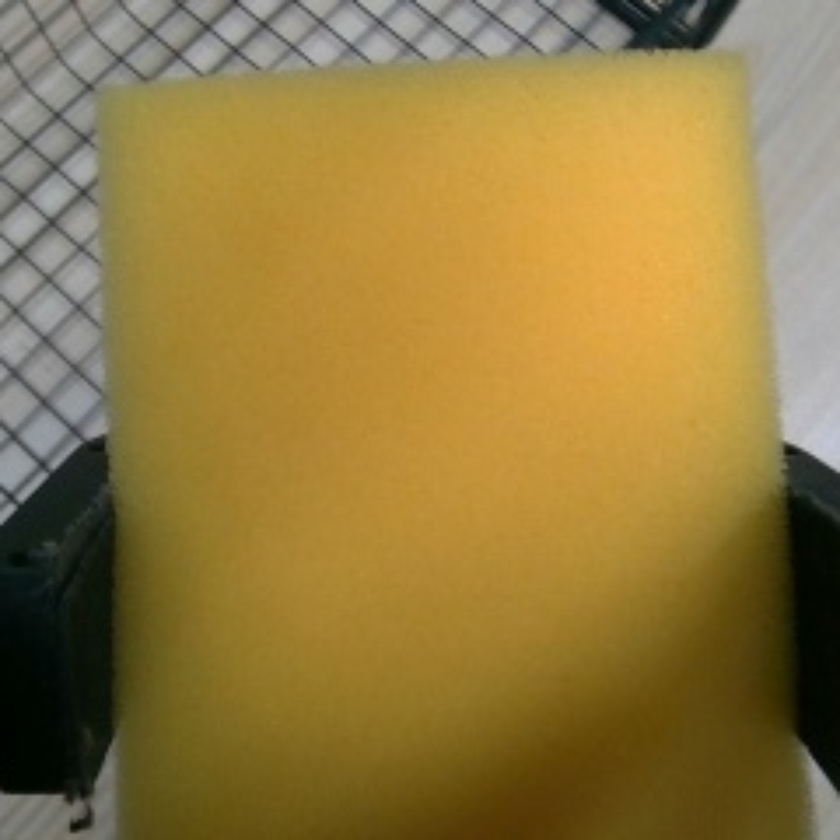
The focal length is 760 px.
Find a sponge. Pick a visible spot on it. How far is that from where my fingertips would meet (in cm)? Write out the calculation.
Where the fingertips would meet: pixel (429, 470), depth ≈ 11.4 cm
Sponge: pixel (453, 631), depth ≈ 7.2 cm
Forward = object depth - fingertip depth = 7.2 - 11.4 = -4.2 cm
Right of the fingertips ≈ -0.1 cm
Down from the fingertips ≈ 1.3 cm
Straight-line distance = √(forward² + right² + down²) = √((-4.2)² + (-0.1)² + 1.3²) = 4.4 cm
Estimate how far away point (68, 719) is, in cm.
6.7
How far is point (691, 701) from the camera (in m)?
0.07
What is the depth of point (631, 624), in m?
0.07
